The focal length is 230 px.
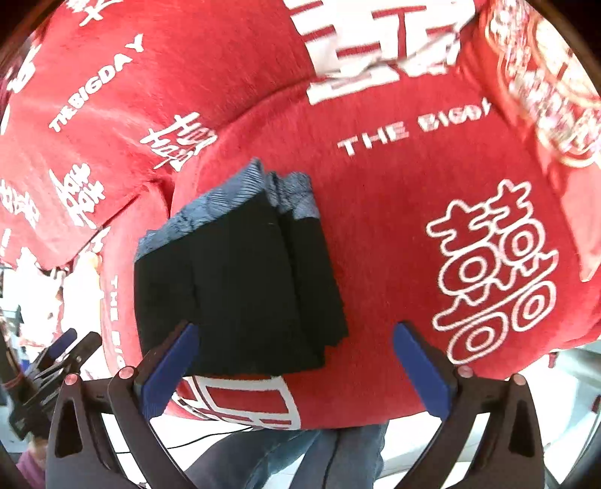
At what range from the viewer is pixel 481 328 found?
173 mm

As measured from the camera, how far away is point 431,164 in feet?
0.72

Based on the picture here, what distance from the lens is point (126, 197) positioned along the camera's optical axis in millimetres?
435

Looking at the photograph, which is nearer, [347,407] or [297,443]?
[347,407]

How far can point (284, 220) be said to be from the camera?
0.20 metres

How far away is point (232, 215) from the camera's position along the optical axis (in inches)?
8.39

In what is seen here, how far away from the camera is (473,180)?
7.71 inches

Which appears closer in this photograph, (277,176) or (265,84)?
(277,176)

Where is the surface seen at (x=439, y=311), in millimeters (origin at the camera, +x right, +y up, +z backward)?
(143, -55, -193)

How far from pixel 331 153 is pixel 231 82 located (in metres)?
0.20

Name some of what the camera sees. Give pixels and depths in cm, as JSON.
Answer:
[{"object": "red cover", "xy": [394, 211], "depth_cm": 22.8}, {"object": "pants", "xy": [240, 286], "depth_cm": 19.6}]

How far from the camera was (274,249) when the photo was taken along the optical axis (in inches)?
7.38

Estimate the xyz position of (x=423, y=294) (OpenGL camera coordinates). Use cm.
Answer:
(12.7, -3.8, -20.2)

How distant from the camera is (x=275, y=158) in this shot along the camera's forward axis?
1.007ft

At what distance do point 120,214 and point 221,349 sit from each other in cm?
51.3

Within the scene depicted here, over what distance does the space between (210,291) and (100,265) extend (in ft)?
1.62

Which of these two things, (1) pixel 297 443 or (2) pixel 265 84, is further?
(1) pixel 297 443

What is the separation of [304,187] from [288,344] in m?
0.14
